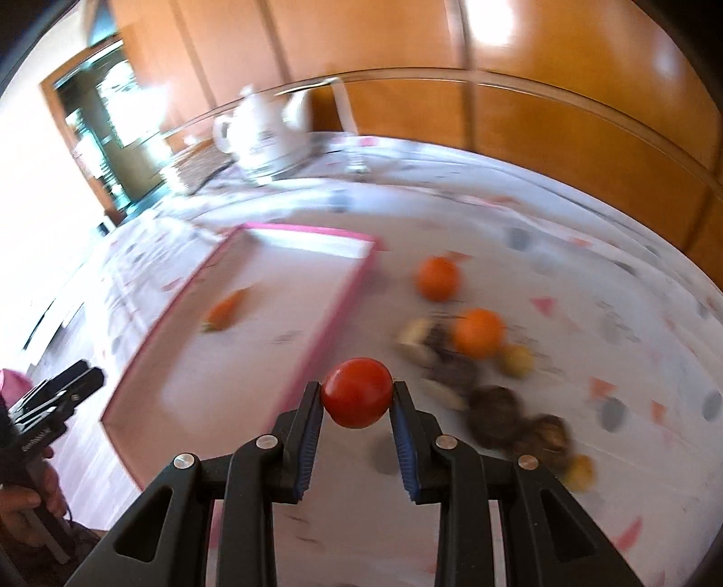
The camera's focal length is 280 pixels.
Between the pink-rimmed tray at x=348, y=289 and the red tomato at x=356, y=392, the one more in the foreground is the red tomato.
The real width of the red tomato at x=356, y=392 is roughly 0.030 m.
